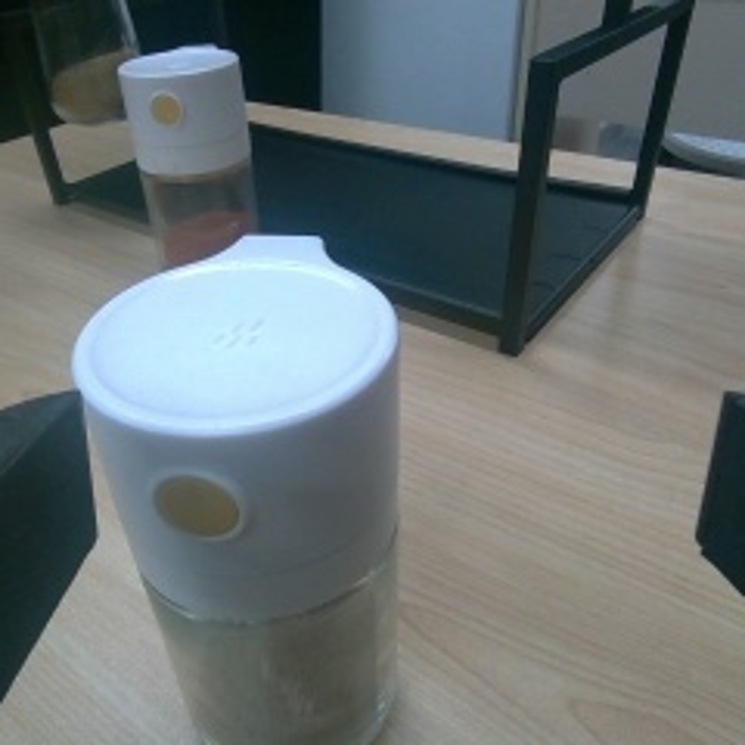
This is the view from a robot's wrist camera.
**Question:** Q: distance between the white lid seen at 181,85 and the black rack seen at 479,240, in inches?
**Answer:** 8.5 inches

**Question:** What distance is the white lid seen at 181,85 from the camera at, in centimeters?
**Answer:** 32.7 centimeters

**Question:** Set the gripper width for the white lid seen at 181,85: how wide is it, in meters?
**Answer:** 0.059 meters

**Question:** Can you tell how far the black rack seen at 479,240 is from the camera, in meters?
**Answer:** 0.447 meters

